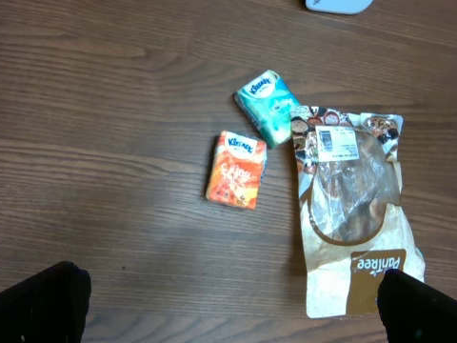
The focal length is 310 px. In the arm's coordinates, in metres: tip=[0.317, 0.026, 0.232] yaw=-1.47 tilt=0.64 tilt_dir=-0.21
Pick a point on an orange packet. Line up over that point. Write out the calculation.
Orange packet: pixel (240, 160)
Going straight down, the gripper lands at: (180, 237)
Gap right in the image ≈ 0.056 m
Gap up in the image ≈ 0.080 m
Image right, in the arm's axes = (cos(yaw), sin(yaw)) = (cos(-1.47), sin(-1.47)) = (0.101, -0.995)
Image up, in the arm's axes = (-sin(yaw), cos(yaw)) = (0.995, 0.101)
Move = gap right × image right + gap up × image up = 0.056 × (0.101, -0.995) + 0.080 × (0.995, 0.101) = (0.085, -0.048) m
New position = tip + move = (0.317, 0.026) + (0.085, -0.048) = (0.402, -0.022) m
Distance to move = √(0.085² + (-0.048)²) = 0.098 m
Lined up before the move (within 0.02 m)? 0.098 ≥ 0.02, so no
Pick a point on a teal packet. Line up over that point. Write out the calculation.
Teal packet: pixel (265, 99)
Going straight down, the gripper lands at: (180, 237)
Gap right in the image ≈ 0.084 m
Gap up in the image ≈ 0.149 m
Image right, in the arm's axes = (cos(yaw), sin(yaw)) = (cos(-1.47), sin(-1.47)) = (0.101, -0.995)
Image up, in the arm's axes = (-sin(yaw), cos(yaw)) = (0.995, 0.101)
Move = gap right × image right + gap up × image up = 0.084 × (0.101, -0.995) + 0.149 × (0.995, 0.101) = (0.157, -0.069) m
New position = tip + move = (0.317, 0.026) + (0.157, -0.069) = (0.474, -0.043) m
Distance to move = √(0.157² + (-0.069)²) = 0.171 m
Lined up before the move (within 0.02 m)? 0.171 ≥ 0.02, so no
